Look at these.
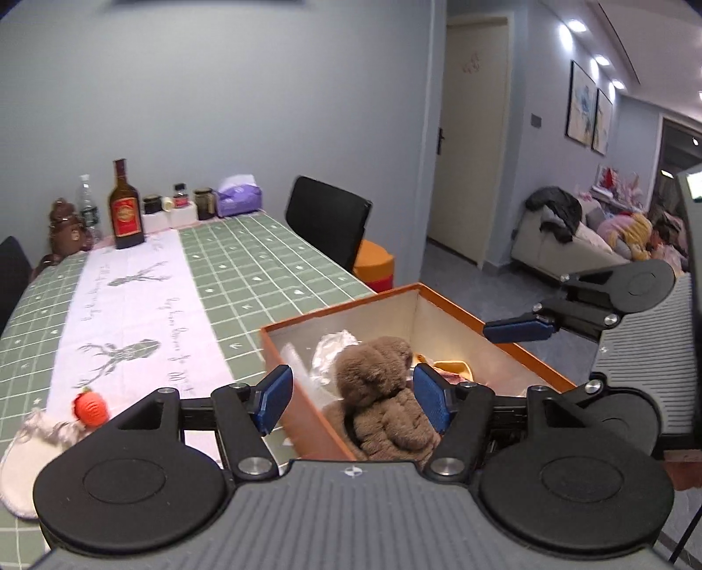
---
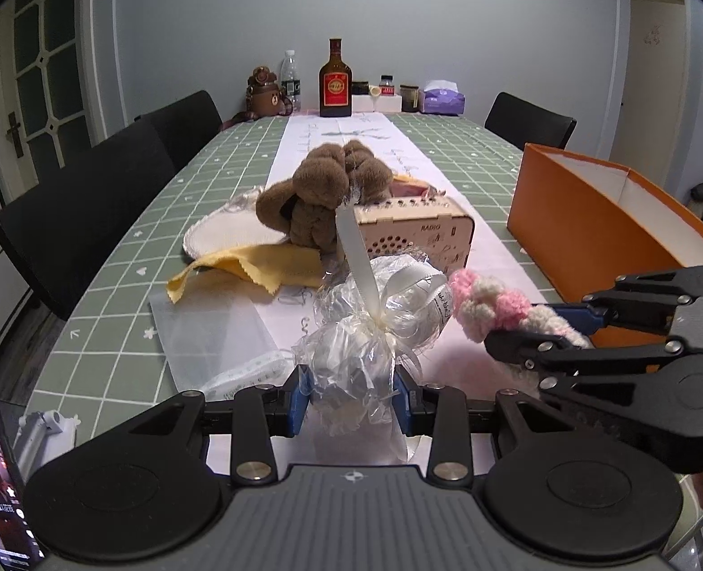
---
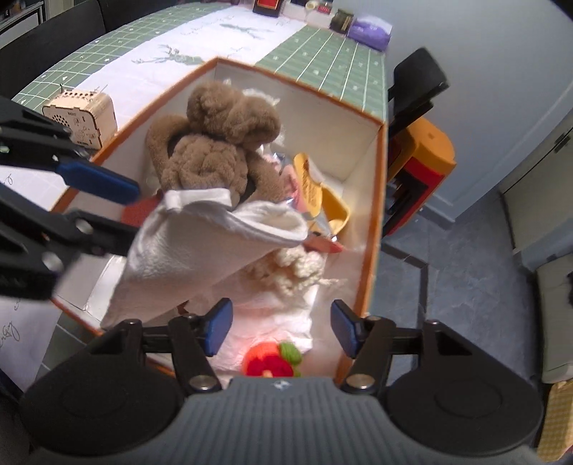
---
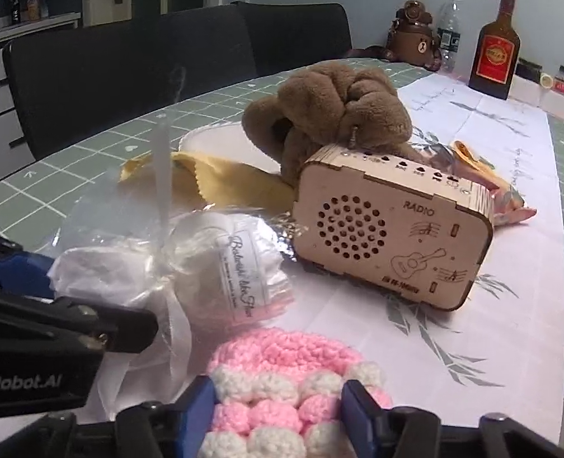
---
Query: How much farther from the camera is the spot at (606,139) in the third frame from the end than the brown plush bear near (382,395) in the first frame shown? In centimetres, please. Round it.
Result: 91cm.
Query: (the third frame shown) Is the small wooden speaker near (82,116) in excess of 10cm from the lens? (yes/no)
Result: Yes.
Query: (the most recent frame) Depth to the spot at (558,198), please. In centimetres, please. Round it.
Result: Roughly 42cm.
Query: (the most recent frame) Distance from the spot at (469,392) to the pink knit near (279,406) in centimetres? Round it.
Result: Roughly 12cm.
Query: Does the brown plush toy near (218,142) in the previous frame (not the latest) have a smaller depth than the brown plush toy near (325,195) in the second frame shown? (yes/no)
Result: Yes.
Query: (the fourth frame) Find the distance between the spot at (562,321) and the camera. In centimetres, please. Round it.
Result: Roughly 24cm.
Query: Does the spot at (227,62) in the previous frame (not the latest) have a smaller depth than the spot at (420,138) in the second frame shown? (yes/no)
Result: Yes.
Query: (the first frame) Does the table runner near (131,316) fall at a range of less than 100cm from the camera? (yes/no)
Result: Yes.
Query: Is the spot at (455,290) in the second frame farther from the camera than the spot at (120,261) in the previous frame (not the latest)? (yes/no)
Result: No.
